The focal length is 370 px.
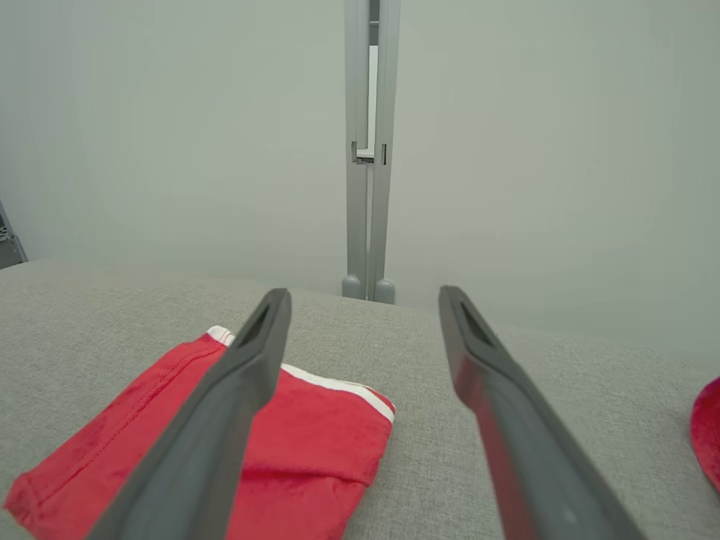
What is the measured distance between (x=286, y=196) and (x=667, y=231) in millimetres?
647

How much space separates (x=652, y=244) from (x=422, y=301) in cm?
39.0

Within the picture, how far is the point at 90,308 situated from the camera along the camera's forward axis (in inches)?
15.73

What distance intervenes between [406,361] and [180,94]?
659mm

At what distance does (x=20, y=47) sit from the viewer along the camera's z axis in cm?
71.9

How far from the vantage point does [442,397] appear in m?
0.300

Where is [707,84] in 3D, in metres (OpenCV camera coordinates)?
(0.464, -0.248, 0.481)

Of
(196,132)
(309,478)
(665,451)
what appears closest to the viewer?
(309,478)

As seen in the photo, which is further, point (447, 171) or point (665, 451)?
point (447, 171)

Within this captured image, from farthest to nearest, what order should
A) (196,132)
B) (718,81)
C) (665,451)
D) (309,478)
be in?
(196,132) → (718,81) → (665,451) → (309,478)

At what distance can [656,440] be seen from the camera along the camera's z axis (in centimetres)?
27.2

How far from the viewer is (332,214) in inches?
28.04

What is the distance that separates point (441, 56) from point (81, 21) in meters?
0.679

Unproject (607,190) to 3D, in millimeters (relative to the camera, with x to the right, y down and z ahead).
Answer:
(380, -122, 572)

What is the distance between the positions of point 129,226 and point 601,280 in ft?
3.271

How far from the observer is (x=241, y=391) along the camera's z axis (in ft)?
0.249

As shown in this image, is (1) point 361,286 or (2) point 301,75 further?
(1) point 361,286

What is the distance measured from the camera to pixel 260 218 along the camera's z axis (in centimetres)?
75.8

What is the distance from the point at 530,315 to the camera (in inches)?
27.54

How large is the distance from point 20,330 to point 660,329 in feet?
3.022

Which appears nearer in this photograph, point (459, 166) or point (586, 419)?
point (586, 419)

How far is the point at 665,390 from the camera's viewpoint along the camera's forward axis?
1.061 ft

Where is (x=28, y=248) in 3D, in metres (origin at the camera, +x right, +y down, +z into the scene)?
(-0.945, -0.061, 0.999)
